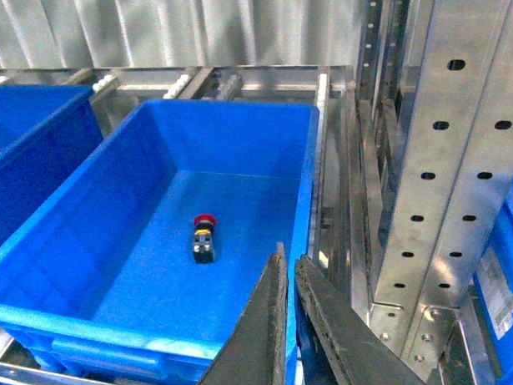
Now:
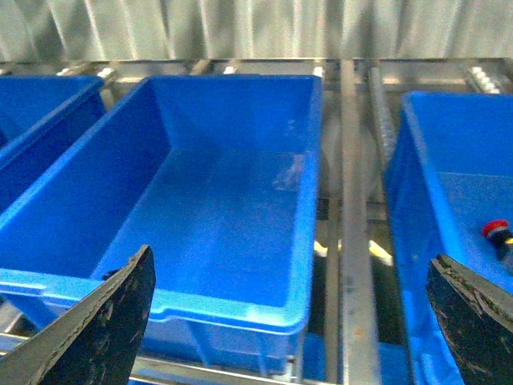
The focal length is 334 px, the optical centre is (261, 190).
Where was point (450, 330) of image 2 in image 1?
on the gripper
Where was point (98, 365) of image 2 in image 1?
on the gripper
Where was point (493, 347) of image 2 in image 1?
on the gripper
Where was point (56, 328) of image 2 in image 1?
on the gripper
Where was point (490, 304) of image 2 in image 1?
on the gripper
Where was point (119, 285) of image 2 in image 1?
on the gripper
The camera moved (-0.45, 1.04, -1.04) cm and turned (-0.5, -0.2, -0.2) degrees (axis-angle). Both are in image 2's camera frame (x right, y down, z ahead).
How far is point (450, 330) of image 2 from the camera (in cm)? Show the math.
In image 1: it moves with the camera, so can't triangulate
Estimated depth: about 8.9 cm
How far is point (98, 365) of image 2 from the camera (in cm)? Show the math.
In image 1: it moves with the camera, so can't triangulate
Estimated depth: about 7.3 cm
